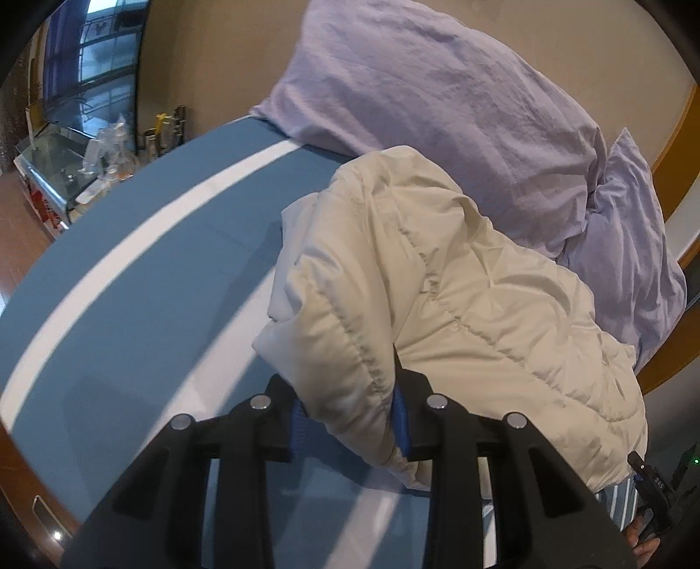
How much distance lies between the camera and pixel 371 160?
0.172 metres

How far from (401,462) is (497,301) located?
0.138 meters

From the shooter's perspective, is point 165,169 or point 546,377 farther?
point 165,169

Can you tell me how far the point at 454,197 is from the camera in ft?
0.617

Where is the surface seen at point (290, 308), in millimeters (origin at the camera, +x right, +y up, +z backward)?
(-19, -7, -87)

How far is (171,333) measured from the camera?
0.152 m

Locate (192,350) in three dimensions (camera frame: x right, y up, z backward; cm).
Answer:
(-10.3, -4.2, -15.2)

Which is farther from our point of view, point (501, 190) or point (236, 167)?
point (501, 190)

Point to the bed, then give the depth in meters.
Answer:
(145, 272), 0.167 meters

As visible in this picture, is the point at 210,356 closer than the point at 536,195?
Yes

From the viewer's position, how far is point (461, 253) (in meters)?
0.187

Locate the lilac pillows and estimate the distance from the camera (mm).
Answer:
(438, 101), 298 mm

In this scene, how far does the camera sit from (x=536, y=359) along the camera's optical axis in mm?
164

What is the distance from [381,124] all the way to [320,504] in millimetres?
427

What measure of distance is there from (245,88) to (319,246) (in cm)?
67.2

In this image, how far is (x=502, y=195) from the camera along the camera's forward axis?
1.151 ft

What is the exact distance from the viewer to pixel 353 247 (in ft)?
0.321

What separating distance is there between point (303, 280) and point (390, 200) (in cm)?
10.0

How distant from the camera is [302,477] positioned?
5.16 inches
